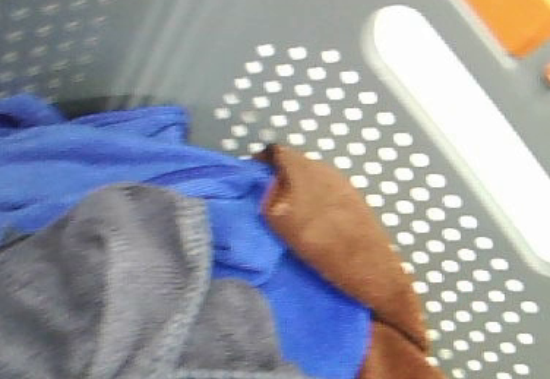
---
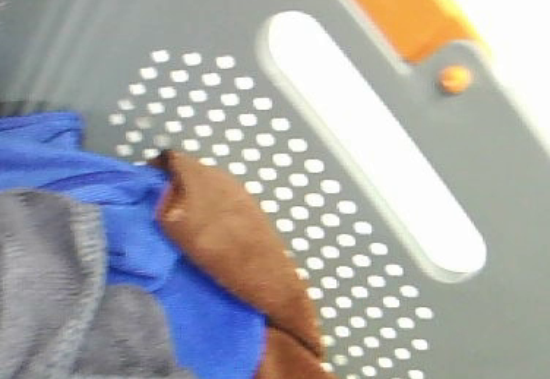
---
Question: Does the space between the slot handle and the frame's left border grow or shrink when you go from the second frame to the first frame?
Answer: grow

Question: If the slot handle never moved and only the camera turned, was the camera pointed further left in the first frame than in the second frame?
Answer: yes

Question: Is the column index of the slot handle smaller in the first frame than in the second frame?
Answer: no

